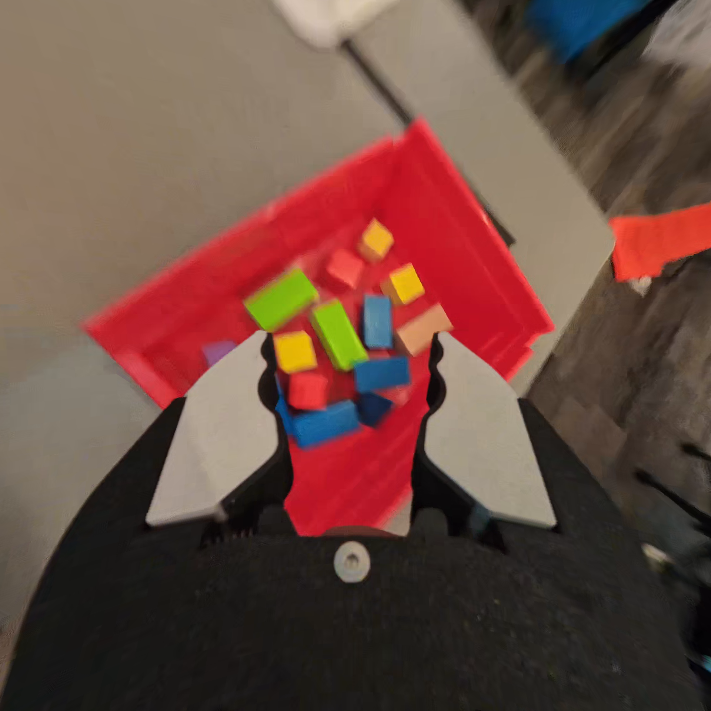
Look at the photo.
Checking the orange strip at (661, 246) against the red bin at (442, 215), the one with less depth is the red bin.
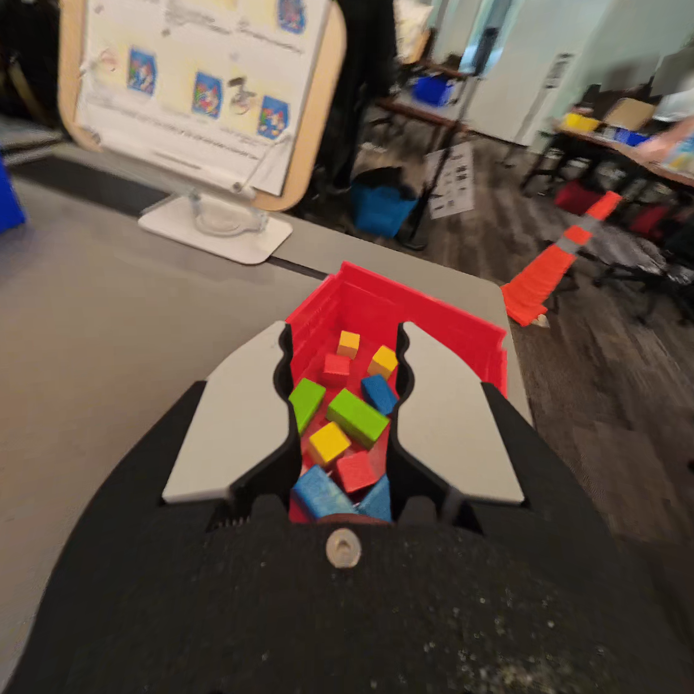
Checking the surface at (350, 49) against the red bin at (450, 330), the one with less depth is the red bin at (450, 330).
